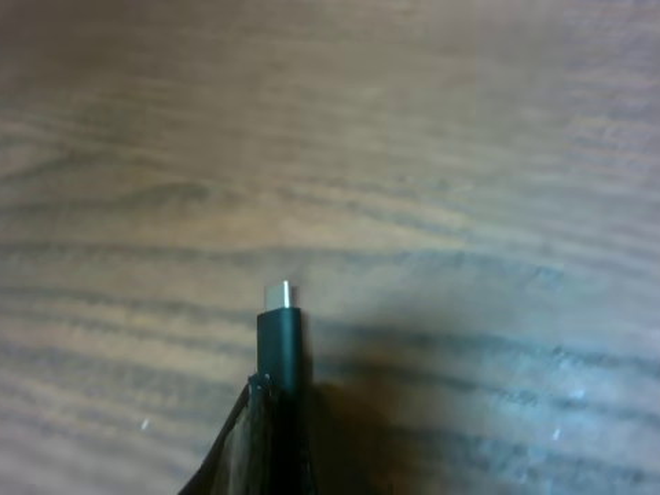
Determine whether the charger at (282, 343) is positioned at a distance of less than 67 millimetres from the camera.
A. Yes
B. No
B. No

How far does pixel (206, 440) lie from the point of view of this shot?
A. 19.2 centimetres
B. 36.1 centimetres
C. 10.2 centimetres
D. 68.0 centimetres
C. 10.2 centimetres

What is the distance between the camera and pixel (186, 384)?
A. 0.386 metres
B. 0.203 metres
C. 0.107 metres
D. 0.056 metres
C. 0.107 metres

